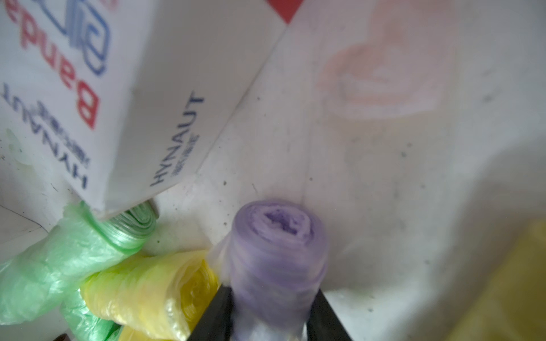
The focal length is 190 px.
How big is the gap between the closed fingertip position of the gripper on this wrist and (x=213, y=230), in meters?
0.041

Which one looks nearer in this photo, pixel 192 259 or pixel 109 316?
pixel 192 259

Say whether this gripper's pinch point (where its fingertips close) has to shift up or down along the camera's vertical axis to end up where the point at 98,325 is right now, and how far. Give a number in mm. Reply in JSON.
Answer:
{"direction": "down", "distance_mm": 76}

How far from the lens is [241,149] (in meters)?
0.084

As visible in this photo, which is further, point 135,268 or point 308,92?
point 135,268

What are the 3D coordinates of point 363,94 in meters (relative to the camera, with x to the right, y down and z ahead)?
(0.030, -0.025, 0.060)

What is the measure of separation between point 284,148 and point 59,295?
0.521 feet

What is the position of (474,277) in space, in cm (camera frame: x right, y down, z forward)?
(7.1, 3.2, 6.5)

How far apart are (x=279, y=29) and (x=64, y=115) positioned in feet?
0.217

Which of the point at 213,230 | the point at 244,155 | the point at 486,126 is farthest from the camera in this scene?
the point at 213,230

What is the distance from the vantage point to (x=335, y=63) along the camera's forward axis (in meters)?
0.060

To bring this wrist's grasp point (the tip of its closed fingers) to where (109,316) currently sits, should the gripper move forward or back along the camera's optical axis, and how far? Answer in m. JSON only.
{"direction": "forward", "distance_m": 0.029}

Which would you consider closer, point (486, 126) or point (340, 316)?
point (486, 126)

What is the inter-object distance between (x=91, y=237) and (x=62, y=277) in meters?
0.037

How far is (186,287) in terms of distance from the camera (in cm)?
9.6

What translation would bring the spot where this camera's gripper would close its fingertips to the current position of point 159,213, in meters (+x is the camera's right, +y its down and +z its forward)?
(-0.071, -0.029, 0.028)

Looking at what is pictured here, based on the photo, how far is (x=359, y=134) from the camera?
6.5 cm

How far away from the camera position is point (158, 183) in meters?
0.077

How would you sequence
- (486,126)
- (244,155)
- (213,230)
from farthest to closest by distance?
(213,230), (244,155), (486,126)

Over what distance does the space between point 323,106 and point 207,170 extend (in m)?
0.061

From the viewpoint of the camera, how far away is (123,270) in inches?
4.88

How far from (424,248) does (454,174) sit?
0.027m

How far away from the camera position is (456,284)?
69mm

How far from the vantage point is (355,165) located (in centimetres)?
6.8

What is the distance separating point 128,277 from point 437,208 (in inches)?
6.20

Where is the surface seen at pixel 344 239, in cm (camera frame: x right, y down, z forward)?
(3.2, 2.4, 8.0)

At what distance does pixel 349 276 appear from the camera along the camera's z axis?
85 millimetres
